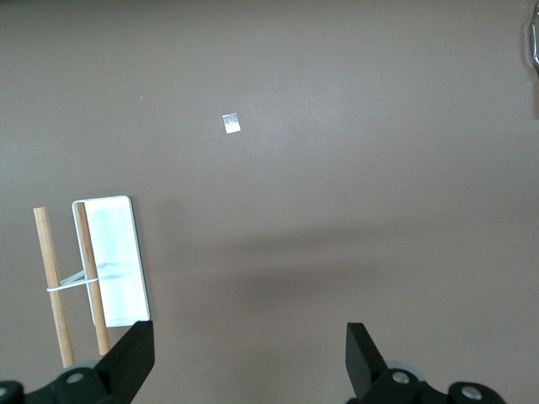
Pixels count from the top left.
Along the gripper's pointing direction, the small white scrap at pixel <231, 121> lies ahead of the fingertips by 16 inches.
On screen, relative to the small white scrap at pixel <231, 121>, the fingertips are lower.
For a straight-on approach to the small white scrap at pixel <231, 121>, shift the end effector 2 inches to the left and 7 inches up.
